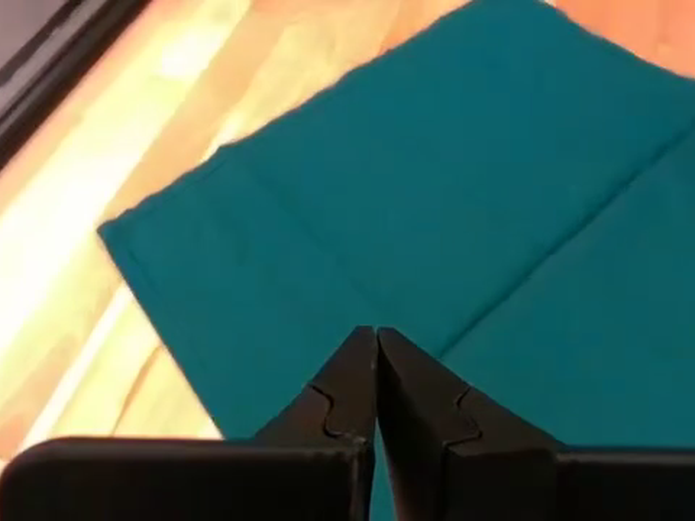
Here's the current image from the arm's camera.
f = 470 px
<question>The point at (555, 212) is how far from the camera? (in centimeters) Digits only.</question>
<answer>33.2</answer>
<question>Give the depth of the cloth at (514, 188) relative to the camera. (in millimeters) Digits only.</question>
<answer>341</answer>
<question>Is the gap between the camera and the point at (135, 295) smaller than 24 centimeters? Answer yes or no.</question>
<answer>no</answer>
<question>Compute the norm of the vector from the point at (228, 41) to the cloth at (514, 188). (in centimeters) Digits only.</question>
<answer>29.7</answer>
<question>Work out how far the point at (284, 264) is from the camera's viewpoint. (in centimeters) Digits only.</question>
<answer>31.8</answer>
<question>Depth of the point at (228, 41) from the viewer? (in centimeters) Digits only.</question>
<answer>43.9</answer>
